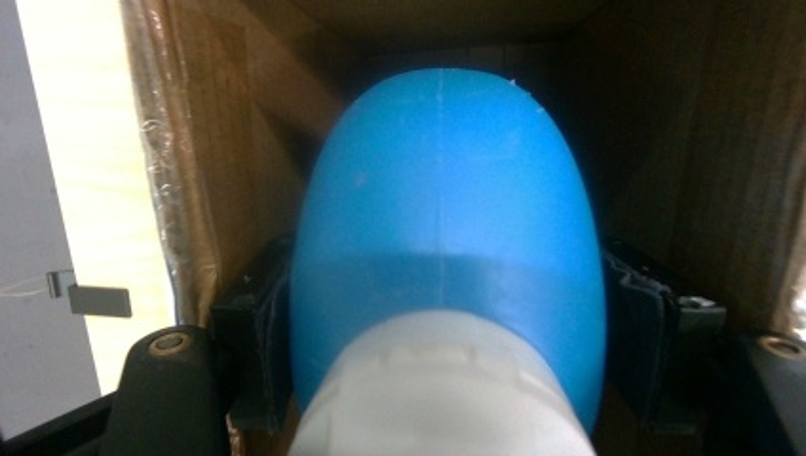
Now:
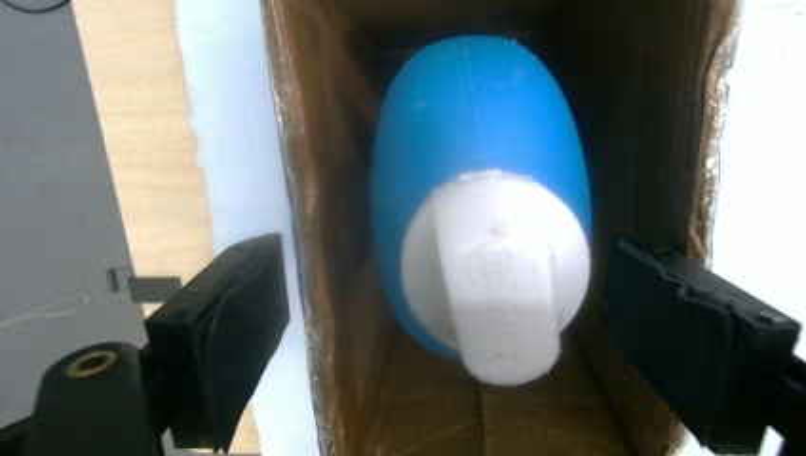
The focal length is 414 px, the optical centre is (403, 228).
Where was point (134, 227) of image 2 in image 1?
[75, 230]
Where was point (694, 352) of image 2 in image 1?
on the gripper
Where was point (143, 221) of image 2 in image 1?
[86, 224]
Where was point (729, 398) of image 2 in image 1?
on the gripper
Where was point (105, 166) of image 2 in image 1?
hidden
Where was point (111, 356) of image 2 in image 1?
on the gripper
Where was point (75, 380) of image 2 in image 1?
on the gripper
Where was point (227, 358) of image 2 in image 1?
on the gripper
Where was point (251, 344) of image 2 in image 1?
on the gripper
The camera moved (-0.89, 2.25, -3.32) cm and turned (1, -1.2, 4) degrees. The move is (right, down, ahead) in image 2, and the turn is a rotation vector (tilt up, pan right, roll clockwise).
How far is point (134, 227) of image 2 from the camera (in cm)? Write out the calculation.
Same point in image 1: (75, 230)
Lens distortion: small
Corrected for the turn = (75, 230) rotated by (-1, 1.2, -4) degrees = (90, 259)
Shift in x = 90 − 134 = -44 px
Pixels from centre = 90 − 403 = -313 px
Depth = (focal length × move right − pixels from centre × move ahead) / shift = (414 × (-0.89) − (-313) × (-3.32)) / (-44) = (-368.46 − 1039.16) / (-44) = -1407.62 / (-44) = 32.0 cm
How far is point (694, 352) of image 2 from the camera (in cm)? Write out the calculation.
Same point in image 1: it moves with the camera, so can't triangulate
Depth ≈ 6.8 cm
